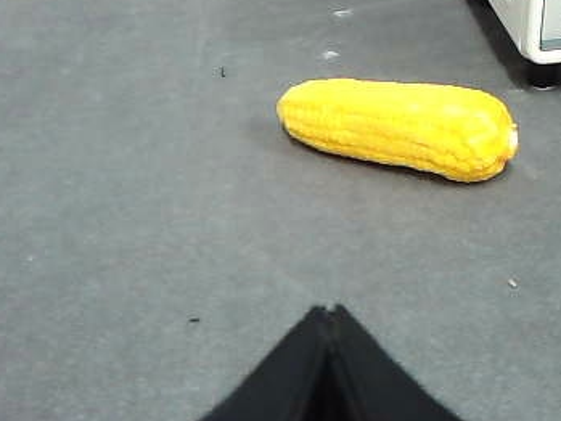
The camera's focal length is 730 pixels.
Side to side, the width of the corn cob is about 0.041 m.
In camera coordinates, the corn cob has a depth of 0.344 m.
